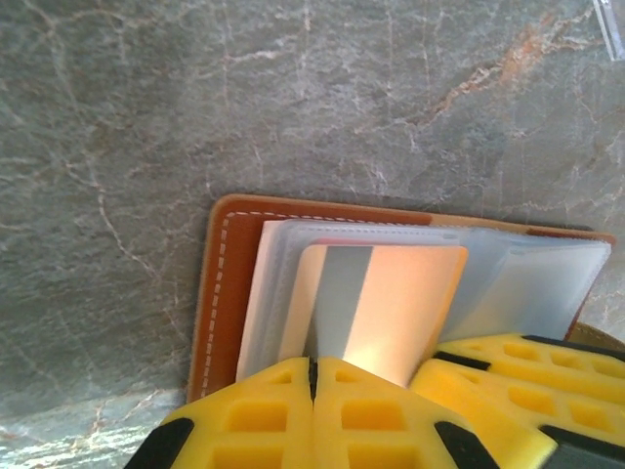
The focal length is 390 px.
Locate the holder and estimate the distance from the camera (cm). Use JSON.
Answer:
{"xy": [220, 293], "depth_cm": 8.4}

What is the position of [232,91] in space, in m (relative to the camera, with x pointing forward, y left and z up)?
(0.072, 0.014, 0.027)

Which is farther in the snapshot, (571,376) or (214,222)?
(571,376)

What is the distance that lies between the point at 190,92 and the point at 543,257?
4.60 inches

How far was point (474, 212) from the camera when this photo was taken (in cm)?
11.5

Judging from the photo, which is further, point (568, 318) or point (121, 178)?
point (568, 318)

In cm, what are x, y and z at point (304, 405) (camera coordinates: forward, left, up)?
(6.8, 0.1, -3.0)

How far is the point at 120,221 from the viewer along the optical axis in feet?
0.24

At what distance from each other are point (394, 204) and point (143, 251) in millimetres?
61

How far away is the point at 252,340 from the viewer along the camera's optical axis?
0.290 ft

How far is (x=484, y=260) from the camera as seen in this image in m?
0.11

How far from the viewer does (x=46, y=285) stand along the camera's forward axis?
71 mm

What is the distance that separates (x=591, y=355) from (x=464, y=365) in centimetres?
4.2

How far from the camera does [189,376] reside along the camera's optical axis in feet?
0.30

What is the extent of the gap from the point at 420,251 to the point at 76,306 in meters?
0.08

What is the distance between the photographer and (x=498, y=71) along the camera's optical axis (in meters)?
0.10

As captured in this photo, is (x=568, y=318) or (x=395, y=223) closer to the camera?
(x=395, y=223)

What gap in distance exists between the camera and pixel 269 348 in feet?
0.30
